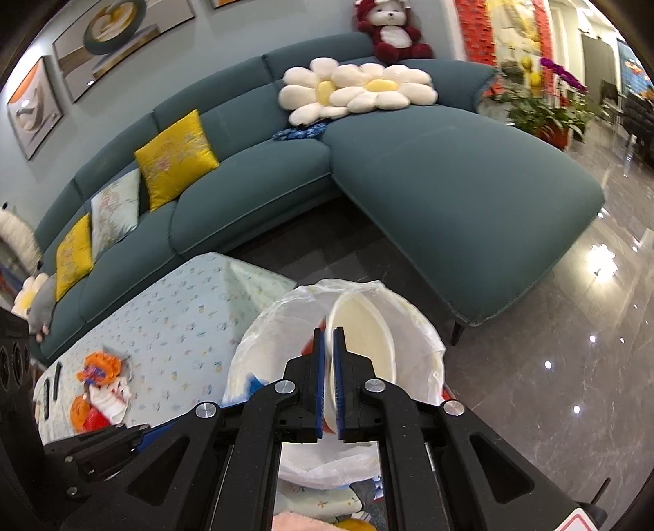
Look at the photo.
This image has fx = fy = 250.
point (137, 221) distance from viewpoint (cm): 97.7
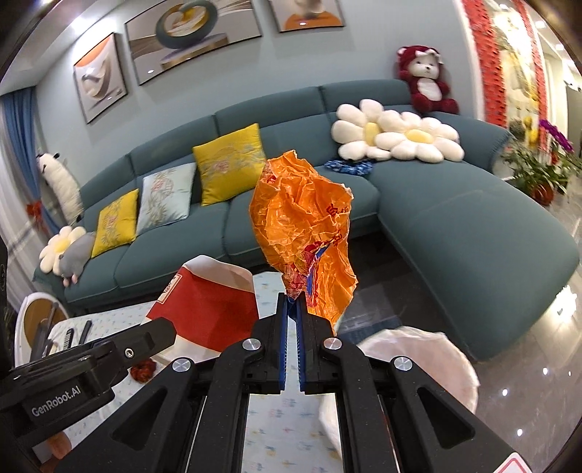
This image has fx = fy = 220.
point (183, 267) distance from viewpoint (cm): 15.1
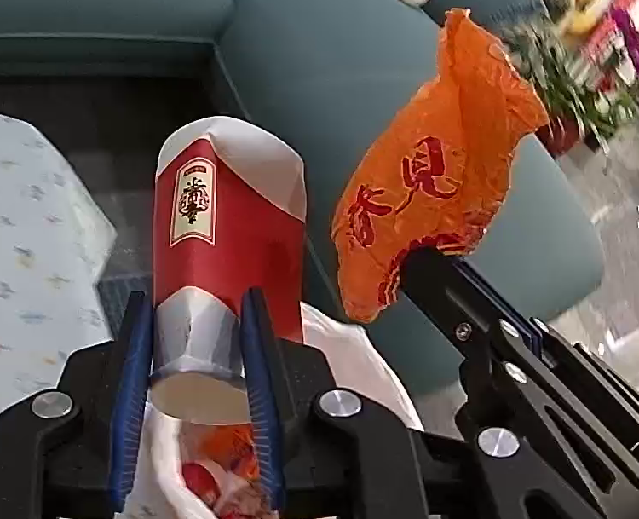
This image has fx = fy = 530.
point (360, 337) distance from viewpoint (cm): 50.8
